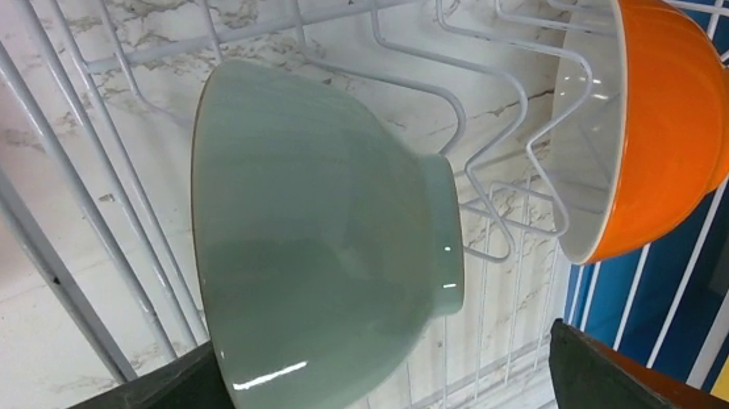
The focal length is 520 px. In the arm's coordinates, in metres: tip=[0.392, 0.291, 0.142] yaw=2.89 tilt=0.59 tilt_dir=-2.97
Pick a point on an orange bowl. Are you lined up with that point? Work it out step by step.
Orange bowl: at (637, 157)
Where the gripper would land: (401, 336)
Gap right in the picture ≈ 0.100 m
Gap up in the picture ≈ 0.029 m
Picture right, in the arm's axes = (cos(yaw), sin(yaw)) = (cos(2.89), sin(2.89)) = (-0.969, 0.249)
Picture up, in the arm's axes = (-sin(yaw), cos(yaw)) = (-0.249, -0.969)
Move = gap right × picture right + gap up × picture up = 0.100 × (-0.969, 0.249) + 0.029 × (-0.249, -0.969) = (-0.104, -0.003) m
New position = tip + move = (0.392, 0.291) + (-0.104, -0.003) = (0.288, 0.288) m
Length of the move = √((-0.104)² + (-0.003)²) = 0.104 m
Lined up (within 0.02 m)? 0.104 ≥ 0.02, so no
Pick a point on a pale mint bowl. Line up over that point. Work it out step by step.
Pale mint bowl: at (329, 250)
Where the gripper would land: (401, 336)
Gap right in the picture ≈ -0.018 m
Gap up in the picture ≈ 0.034 m
Picture right, in the arm's axes = (cos(yaw), sin(yaw)) = (cos(2.89), sin(2.89)) = (-0.969, 0.249)
Picture up, in the arm's axes = (-sin(yaw), cos(yaw)) = (-0.249, -0.969)
Move = gap right × picture right + gap up × picture up = -0.018 × (-0.969, 0.249) + 0.034 × (-0.249, -0.969) = (0.009, -0.037) m
New position = tip + move = (0.392, 0.291) + (0.009, -0.037) = (0.401, 0.254) m
Length of the move = √(0.009² + (-0.037)²) = 0.038 m
Lined up before the move (within 0.02 m)? 0.038 ≥ 0.02, so no
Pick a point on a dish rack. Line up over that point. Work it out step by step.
Dish rack: at (441, 36)
Where the gripper would land: (401, 336)
Gap right in the picture ≈ 0.094 m
Gap up in the picture ≈ 0.048 m
Picture right, in the arm's axes = (cos(yaw), sin(yaw)) = (cos(2.89), sin(2.89)) = (-0.969, 0.249)
Picture up, in the arm's axes = (-sin(yaw), cos(yaw)) = (-0.249, -0.969)
Move = gap right × picture right + gap up × picture up = 0.094 × (-0.969, 0.249) + 0.048 × (-0.249, -0.969) = (-0.103, -0.023) m
New position = tip + move = (0.392, 0.291) + (-0.103, -0.023) = (0.289, 0.268) m
Length of the move = √((-0.103)² + (-0.023)²) = 0.106 m
Lined up before the move (within 0.02 m)? 0.106 ≥ 0.02, so no
